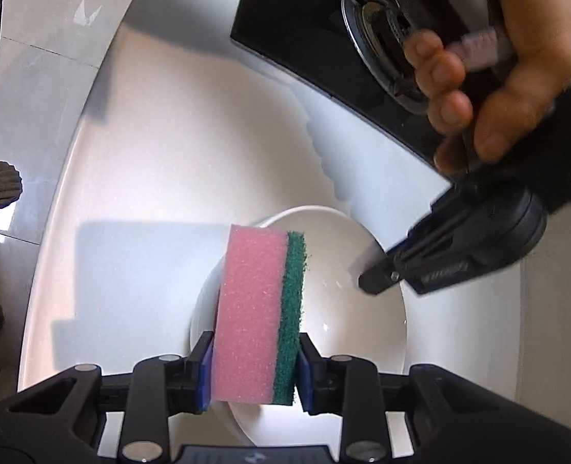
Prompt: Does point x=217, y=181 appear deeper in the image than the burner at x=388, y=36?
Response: no

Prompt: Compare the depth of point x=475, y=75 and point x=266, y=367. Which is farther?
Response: Point x=475, y=75 is more distant.

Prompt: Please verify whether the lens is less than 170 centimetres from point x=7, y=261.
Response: yes

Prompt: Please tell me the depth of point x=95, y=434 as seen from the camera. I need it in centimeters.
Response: It's roughly 7.0 centimetres from the lens.

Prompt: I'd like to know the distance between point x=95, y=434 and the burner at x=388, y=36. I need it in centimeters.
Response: It's about 47.3 centimetres.

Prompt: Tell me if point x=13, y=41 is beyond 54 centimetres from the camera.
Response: yes

